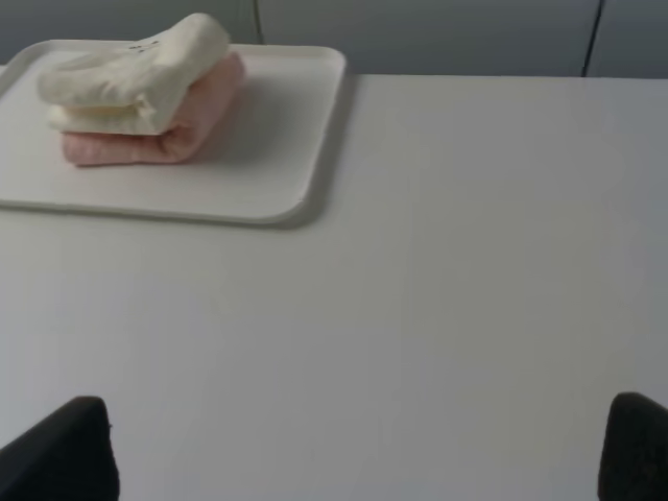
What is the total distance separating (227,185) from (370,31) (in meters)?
0.290

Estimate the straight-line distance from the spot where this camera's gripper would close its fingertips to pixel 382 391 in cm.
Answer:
28.9

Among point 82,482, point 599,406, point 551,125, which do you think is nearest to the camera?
point 82,482

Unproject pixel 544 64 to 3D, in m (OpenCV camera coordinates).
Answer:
(0.229, -0.209, 0.709)

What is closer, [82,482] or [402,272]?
[82,482]

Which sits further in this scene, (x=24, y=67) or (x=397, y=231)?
(x=24, y=67)

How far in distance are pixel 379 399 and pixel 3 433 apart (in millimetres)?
234

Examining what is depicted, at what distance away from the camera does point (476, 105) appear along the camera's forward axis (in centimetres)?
58.8

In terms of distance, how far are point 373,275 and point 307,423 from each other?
0.404 ft

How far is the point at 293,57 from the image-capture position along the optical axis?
686mm

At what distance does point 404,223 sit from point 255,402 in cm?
18.3

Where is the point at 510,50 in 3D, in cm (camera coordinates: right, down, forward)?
(19.2, -22.4, 70.7)

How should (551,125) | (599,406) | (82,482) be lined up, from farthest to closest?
(551,125) → (599,406) → (82,482)

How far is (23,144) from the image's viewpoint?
61.6 cm

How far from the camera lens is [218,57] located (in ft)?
1.905

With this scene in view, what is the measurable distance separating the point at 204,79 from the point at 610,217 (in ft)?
1.193

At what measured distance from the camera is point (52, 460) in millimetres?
96

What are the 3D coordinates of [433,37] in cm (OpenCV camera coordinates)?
(10.8, -24.1, 71.3)

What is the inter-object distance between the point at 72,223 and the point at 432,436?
12.92 inches

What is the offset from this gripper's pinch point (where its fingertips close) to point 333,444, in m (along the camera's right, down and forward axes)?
(-0.004, 0.084, 0.261)

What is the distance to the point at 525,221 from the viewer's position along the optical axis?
49.0 cm

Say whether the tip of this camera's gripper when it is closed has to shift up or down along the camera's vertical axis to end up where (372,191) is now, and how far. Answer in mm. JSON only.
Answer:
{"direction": "up", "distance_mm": 81}

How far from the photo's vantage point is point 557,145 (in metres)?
0.546

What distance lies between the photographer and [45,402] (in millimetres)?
412

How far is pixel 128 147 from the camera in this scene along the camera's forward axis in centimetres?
57.0

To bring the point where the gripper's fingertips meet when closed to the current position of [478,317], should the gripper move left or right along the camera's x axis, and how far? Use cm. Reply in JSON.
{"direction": "right", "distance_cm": 9.4}
